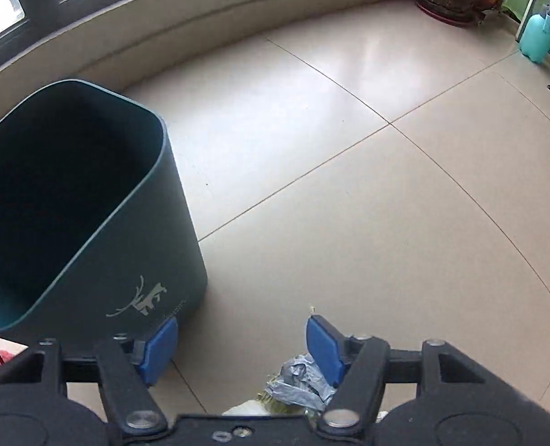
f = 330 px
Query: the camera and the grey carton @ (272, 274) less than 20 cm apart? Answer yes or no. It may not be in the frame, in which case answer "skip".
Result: skip
